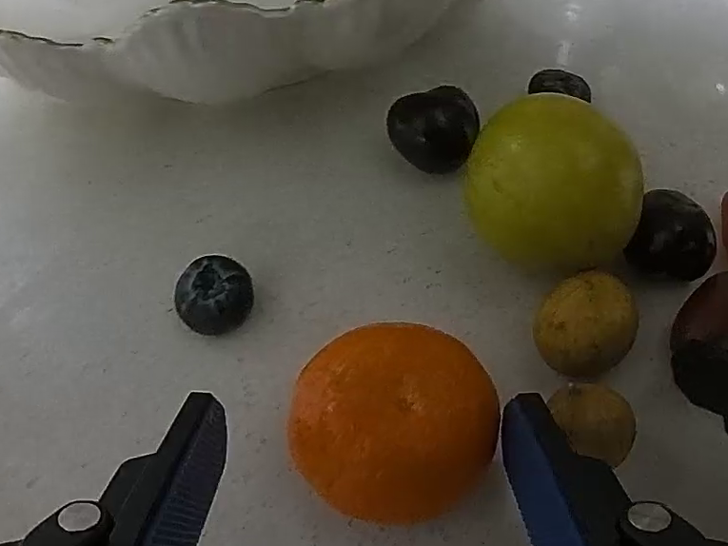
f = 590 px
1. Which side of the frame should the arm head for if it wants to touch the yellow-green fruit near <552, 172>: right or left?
right
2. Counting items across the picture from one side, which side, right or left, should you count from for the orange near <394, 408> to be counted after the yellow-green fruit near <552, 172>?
right
